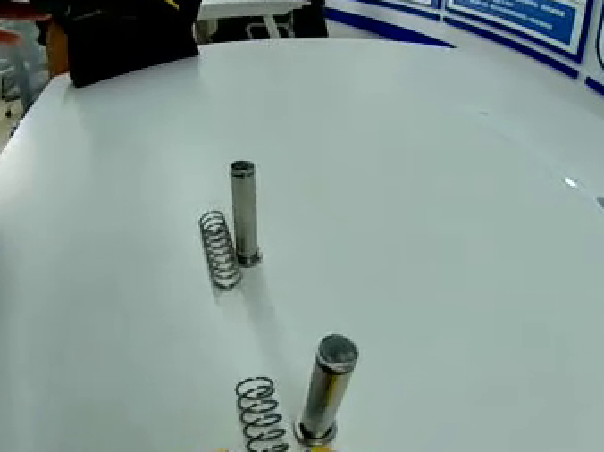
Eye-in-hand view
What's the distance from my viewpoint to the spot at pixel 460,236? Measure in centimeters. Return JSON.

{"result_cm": 23.5}

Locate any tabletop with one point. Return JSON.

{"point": [497, 229]}

